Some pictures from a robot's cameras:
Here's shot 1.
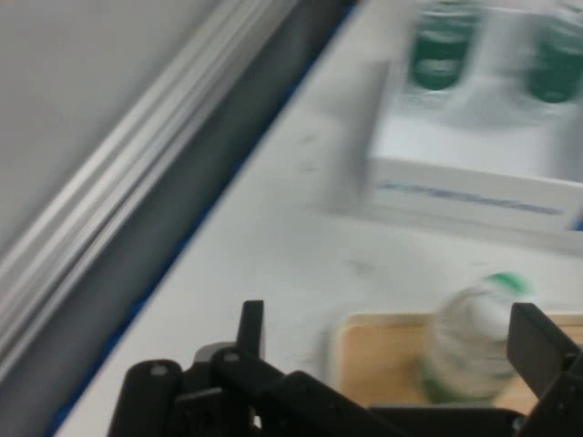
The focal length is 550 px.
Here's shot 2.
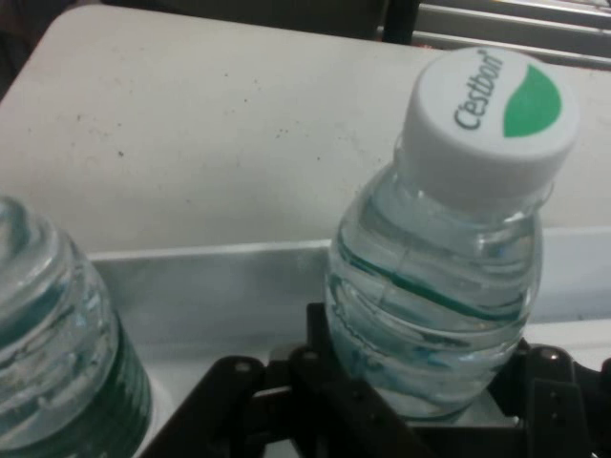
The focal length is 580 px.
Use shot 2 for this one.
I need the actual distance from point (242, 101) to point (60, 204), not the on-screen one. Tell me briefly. Roughly 127 mm in a straight line.
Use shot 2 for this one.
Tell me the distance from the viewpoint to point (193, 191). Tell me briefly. 316 mm or so.
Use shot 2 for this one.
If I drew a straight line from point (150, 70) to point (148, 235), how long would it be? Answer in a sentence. It comes to 137 mm.
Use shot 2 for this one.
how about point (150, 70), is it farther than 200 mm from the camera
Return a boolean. true
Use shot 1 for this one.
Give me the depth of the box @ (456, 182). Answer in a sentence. It's about 455 mm away.
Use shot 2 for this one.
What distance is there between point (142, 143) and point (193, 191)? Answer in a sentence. That's roughly 50 mm.
